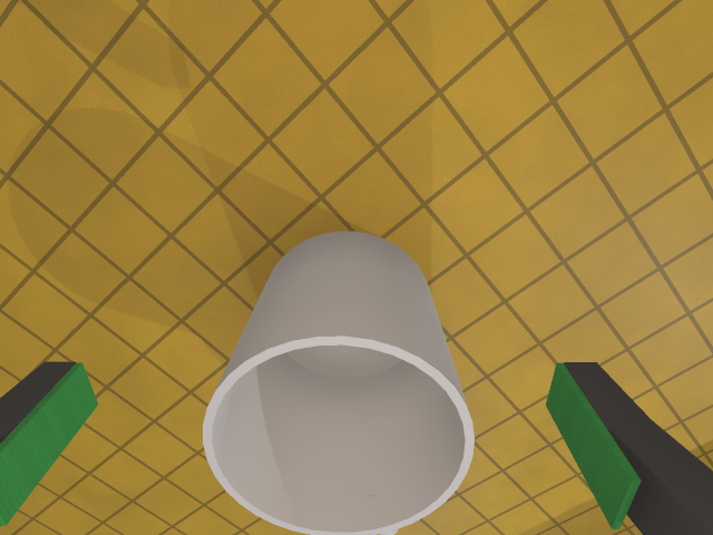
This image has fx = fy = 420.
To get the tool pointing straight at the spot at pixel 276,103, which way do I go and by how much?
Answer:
Left 3 cm, then up 5 cm.
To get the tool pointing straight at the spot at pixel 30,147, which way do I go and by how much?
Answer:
Left 14 cm, then up 3 cm.
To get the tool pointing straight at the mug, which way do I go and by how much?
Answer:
Right 0 cm, then down 9 cm.
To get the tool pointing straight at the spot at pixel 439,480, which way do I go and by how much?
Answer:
Right 4 cm, then down 6 cm.
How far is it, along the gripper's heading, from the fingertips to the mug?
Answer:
8 cm.
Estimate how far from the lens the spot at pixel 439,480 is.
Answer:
15 cm.
